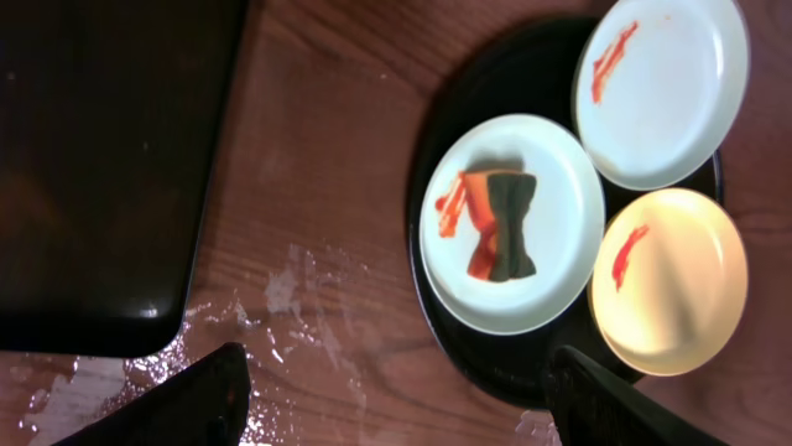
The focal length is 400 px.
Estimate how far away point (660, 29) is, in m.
0.356
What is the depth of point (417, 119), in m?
0.323
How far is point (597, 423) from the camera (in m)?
0.075
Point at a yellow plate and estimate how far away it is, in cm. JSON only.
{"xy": [670, 280], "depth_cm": 42.2}
